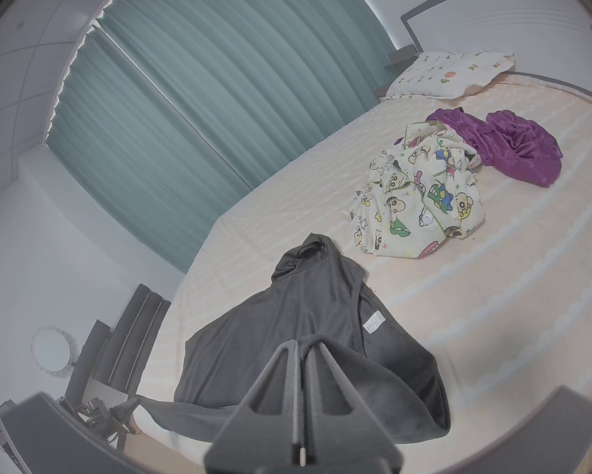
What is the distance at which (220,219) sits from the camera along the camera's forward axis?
1460mm

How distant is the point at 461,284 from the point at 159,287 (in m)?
2.80

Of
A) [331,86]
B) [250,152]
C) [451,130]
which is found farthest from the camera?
[250,152]

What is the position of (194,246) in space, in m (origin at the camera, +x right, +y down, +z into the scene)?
(-1.278, 0.105, 2.189)

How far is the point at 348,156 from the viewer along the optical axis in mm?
711

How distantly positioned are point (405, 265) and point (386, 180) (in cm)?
18.4

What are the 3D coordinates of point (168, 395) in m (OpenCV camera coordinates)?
(-0.385, 0.467, 0.381)

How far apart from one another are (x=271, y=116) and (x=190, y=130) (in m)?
0.72

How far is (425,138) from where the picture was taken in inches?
11.55

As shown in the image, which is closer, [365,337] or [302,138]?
[365,337]

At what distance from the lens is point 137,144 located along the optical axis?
54.24 inches

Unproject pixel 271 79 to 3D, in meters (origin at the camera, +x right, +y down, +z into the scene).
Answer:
(-0.181, -1.187, 1.178)

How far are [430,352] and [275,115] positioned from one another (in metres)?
1.64

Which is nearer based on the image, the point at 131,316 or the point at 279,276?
the point at 279,276

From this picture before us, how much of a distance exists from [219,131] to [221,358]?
1618mm

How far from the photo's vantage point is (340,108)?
4.346 feet

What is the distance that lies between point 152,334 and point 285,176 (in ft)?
7.14

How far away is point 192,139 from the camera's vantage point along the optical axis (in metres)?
1.43

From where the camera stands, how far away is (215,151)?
1513 mm

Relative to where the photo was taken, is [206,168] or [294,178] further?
[206,168]

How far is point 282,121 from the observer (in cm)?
137.6

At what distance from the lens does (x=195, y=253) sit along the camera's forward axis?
7.398 ft

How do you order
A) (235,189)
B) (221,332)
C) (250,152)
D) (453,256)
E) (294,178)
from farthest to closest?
(235,189) → (250,152) → (294,178) → (221,332) → (453,256)
